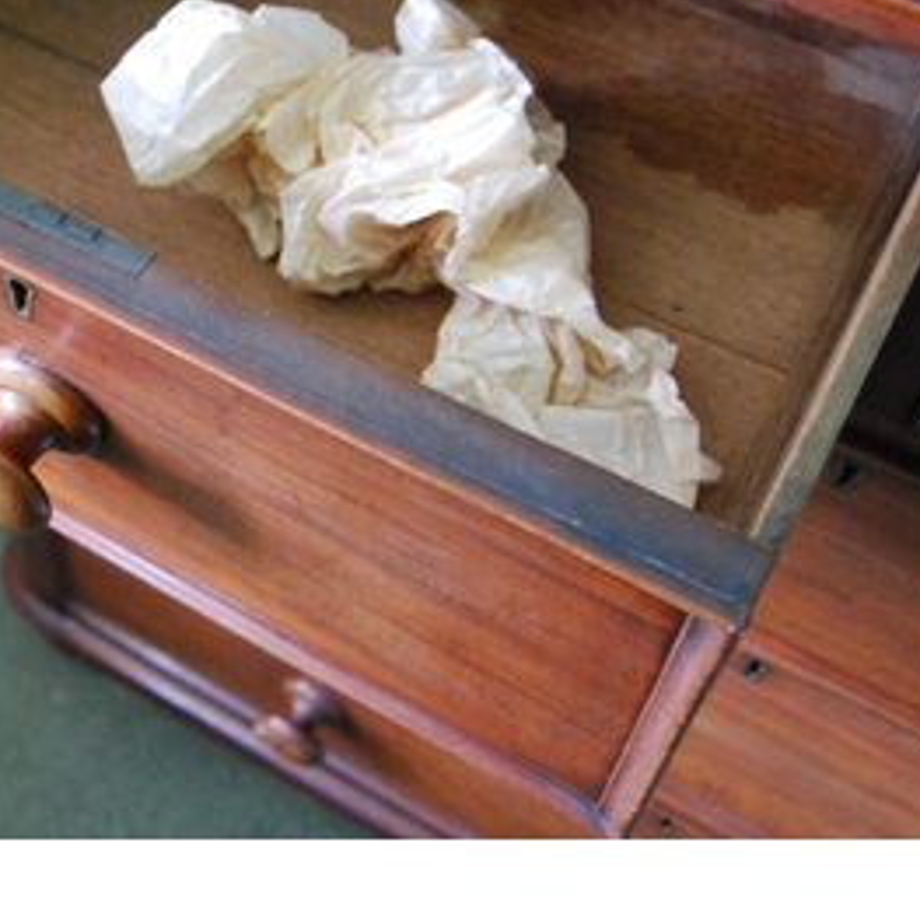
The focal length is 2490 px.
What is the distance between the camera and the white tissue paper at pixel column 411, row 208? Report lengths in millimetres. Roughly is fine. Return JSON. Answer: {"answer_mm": 908}
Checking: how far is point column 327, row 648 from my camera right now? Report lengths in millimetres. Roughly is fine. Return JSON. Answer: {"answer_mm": 909}
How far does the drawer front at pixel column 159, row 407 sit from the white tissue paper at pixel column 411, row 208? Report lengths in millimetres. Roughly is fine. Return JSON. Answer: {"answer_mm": 128}
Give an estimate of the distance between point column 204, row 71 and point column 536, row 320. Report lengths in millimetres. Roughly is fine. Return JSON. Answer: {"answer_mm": 153}
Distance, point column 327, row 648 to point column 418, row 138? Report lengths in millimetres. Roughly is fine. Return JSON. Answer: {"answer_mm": 191}
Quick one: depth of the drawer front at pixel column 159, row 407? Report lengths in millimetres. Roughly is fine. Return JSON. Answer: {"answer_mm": 841}
